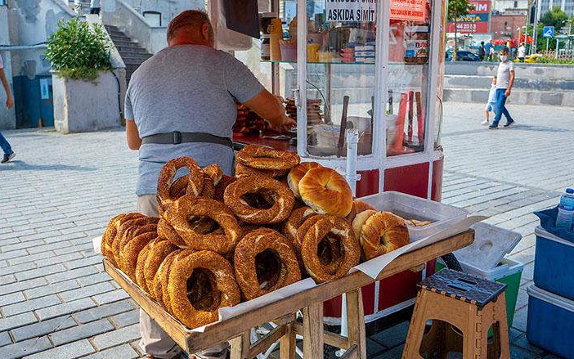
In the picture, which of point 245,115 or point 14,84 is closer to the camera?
point 245,115

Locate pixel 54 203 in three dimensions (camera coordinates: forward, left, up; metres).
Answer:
(6.87, 2.92, -0.30)

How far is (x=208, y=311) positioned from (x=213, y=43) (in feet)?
6.27

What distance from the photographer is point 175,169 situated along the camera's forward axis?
213 cm

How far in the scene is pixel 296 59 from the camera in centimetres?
366

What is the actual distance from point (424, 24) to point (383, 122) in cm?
68

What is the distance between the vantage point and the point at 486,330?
2.72 metres

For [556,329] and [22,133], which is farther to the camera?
[22,133]

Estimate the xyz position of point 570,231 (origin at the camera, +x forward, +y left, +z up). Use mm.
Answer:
(3180, -1659, -306)

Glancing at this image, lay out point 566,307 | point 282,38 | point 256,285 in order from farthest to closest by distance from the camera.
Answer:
point 282,38 → point 566,307 → point 256,285

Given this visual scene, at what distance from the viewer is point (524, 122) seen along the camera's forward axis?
14558 mm

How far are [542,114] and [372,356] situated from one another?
14899 mm

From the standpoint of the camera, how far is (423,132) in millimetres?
3497

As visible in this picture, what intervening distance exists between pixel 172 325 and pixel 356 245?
0.68 metres

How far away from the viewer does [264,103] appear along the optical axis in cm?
298

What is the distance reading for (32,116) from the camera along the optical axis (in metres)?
14.9

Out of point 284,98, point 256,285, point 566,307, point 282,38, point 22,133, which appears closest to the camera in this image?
point 256,285

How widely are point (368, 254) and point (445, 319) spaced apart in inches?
45.1

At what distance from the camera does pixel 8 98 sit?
8.75 meters

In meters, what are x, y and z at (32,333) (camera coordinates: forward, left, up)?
(3.62, 1.69, -1.02)

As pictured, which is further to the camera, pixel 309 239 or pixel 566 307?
pixel 566 307

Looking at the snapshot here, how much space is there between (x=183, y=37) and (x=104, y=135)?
10.1m

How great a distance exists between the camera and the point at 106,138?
11989 millimetres
